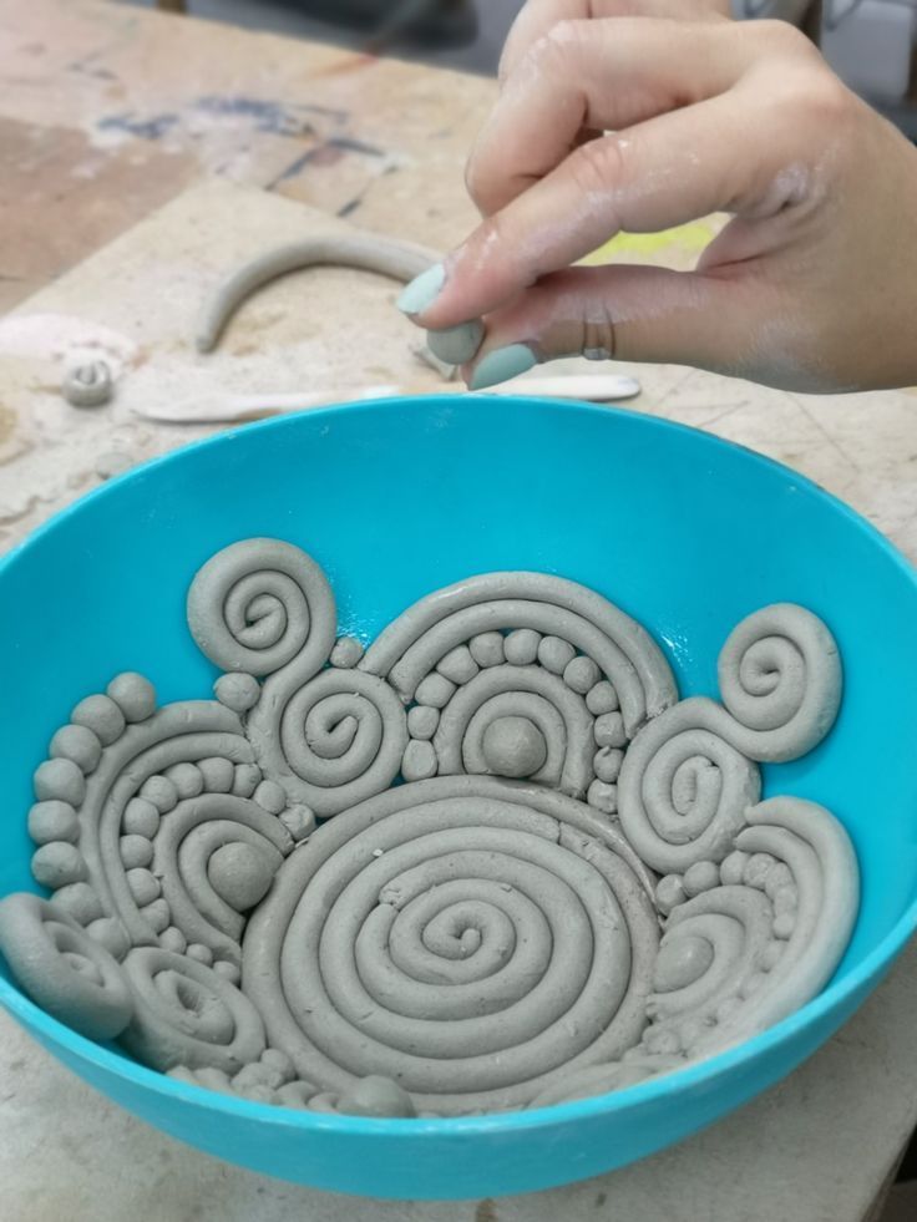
the large clay spiral at [456, 944] grip opening (millimetres):
105
object length the small clay ball at [376, 1099] (millimetres):
15
distance from camera to the large clay spiral at [456, 944] (millimetres):
537
